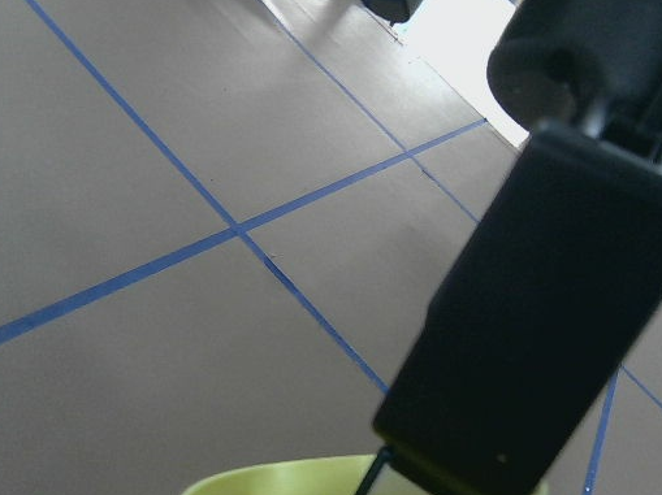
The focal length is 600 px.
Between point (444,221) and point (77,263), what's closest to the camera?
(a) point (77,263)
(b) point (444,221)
a

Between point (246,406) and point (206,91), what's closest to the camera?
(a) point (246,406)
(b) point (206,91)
a

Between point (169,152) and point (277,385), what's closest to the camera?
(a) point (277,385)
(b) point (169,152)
a

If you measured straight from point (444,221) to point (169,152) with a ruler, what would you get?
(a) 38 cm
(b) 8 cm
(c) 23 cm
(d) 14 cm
a

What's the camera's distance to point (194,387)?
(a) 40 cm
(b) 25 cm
a

